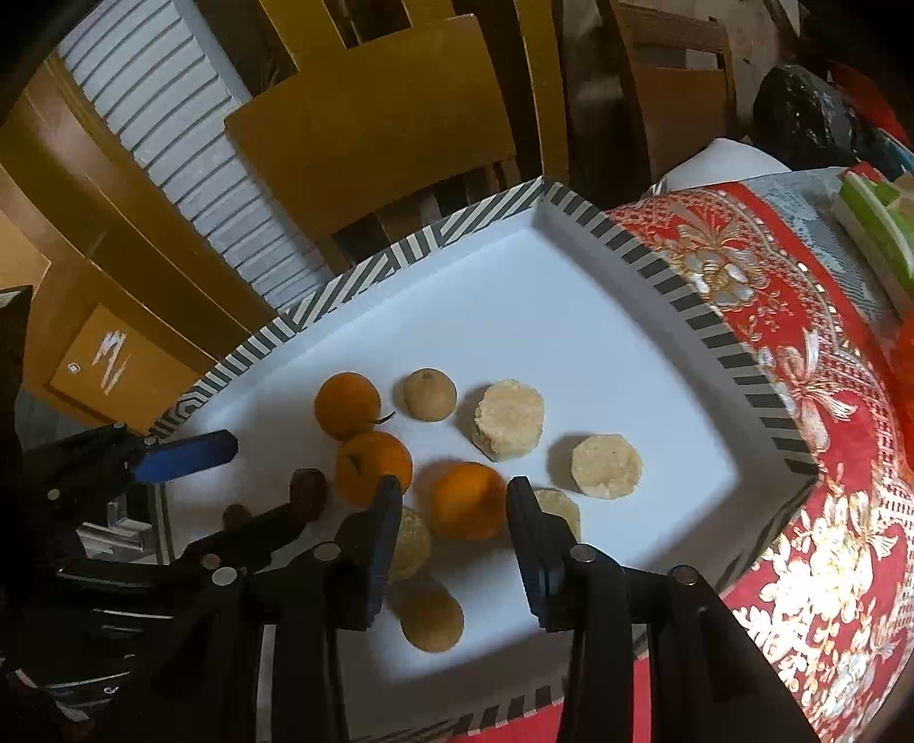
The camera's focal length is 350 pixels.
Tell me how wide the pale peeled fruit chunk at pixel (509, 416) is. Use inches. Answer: Approximately 1.2 inches.
